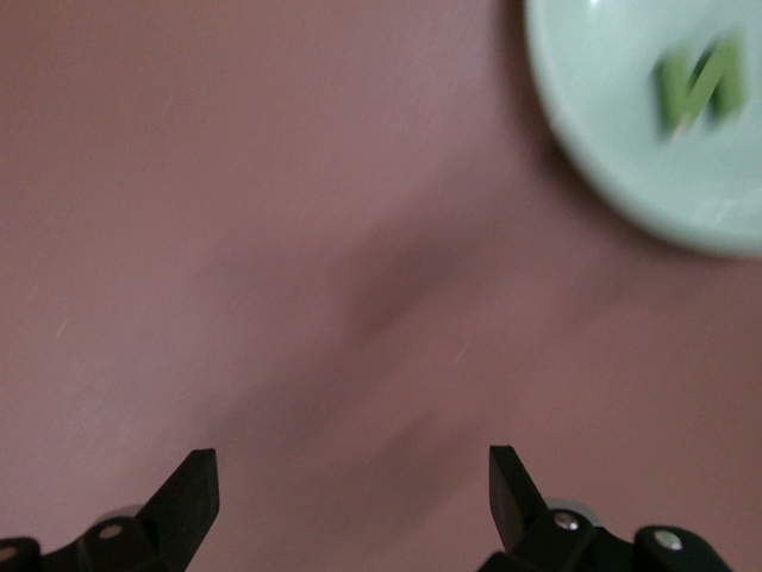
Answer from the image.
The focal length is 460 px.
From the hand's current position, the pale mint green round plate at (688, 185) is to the right.
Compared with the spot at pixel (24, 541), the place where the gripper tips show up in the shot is higher.
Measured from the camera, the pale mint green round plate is 19.1 centimeters away.
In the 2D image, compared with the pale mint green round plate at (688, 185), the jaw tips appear lower.
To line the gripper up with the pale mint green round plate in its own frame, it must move 9.9 centimeters up.
